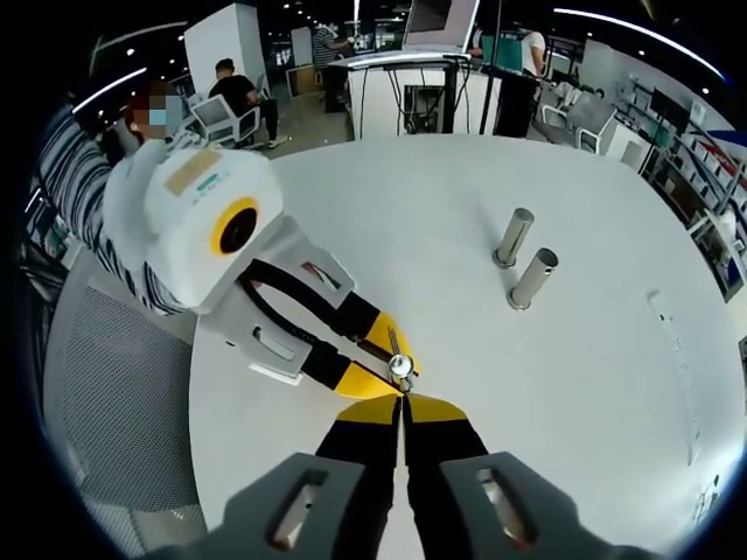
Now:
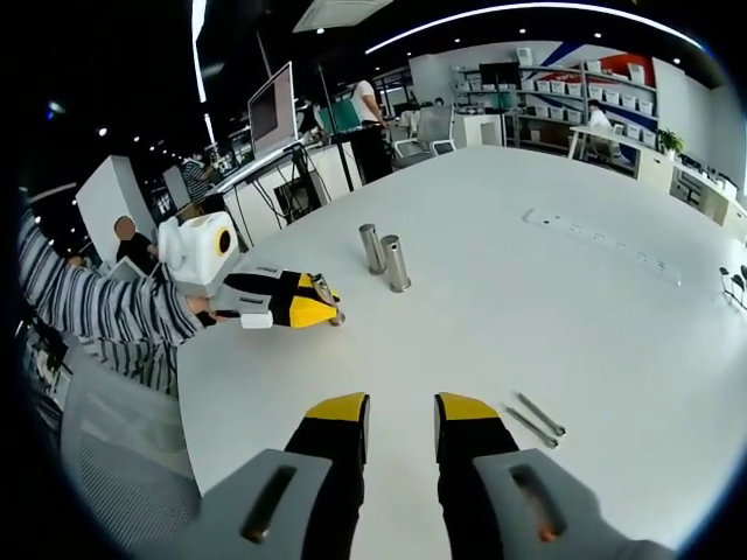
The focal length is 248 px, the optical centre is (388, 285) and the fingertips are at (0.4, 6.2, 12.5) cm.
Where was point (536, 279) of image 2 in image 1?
[626, 382]
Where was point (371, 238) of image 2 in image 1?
[522, 230]
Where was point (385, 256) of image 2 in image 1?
[528, 264]
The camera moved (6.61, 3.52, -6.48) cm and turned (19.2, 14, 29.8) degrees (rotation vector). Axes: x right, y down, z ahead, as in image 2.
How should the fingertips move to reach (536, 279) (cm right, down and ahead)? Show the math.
Match in image 1: (626, 382)
Lens distortion: too large to triangulate
Depth ≈ 25.2 cm
Right of the camera ≈ 17.2 cm
Down from the camera ≈ -0.7 cm
From the fingertips = (right, down, depth) − fingertips = (17.2, -0.7, 25.2) − (0.4, 6.2, 12.5) = (16.8, -6.9, 12.7) cm
Would the fingertips close on that exact spot? no
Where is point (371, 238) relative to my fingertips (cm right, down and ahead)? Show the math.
Match in image 1: (522, 230)
Lens distortion: too large to triangulate
Depth ≈ 29.0 cm
Right of the camera = (x − centre x) × depth / focal length = (371 − 388) × 29.0 / 248 = -2.0 cm
Down from the camera = (y − centre y) × depth / focal length = (238 − 285) × 29.0 / 248 = -5.5 cm
From the fingertips = (right, down, depth) − fingertips = (-2.0, -5.5, 29.0) − (0.4, 6.2, 12.5) = (-2.4, -11.7, 16.5) cm
Would the fingertips close on that exact spot? no
